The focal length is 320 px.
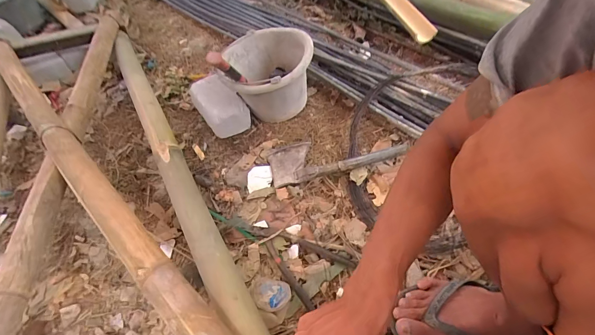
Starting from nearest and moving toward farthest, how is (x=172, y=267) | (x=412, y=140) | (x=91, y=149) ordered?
(x=172, y=267)
(x=412, y=140)
(x=91, y=149)

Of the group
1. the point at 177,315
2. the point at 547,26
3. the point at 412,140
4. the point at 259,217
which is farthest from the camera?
the point at 412,140

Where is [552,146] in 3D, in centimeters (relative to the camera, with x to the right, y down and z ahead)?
(15.3, -1.3, 19.0)

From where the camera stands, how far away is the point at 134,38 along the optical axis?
1.189 meters

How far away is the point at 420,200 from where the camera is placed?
380 millimetres

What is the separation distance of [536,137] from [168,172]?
0.645 metres

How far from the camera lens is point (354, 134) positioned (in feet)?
2.698

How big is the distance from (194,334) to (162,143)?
17.35 inches

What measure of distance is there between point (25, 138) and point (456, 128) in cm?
112.0

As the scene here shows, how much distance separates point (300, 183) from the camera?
74.8cm

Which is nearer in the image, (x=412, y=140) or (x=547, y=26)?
(x=547, y=26)

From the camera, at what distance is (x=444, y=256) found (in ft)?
1.966

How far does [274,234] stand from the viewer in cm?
66.9

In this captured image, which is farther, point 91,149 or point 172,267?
point 91,149

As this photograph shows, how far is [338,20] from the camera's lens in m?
1.158

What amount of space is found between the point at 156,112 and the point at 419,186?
708 millimetres

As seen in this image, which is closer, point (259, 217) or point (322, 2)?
point (259, 217)

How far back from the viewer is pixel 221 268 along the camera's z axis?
55.3 centimetres

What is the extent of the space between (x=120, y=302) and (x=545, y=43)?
0.756 m

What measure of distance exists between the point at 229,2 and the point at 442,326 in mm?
1299

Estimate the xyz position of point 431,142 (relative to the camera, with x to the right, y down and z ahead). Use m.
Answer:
(0.163, -0.030, 0.388)

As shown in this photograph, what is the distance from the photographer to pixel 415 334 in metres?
0.514

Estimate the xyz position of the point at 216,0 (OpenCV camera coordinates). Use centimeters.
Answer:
(-31.7, -65.5, 125.4)
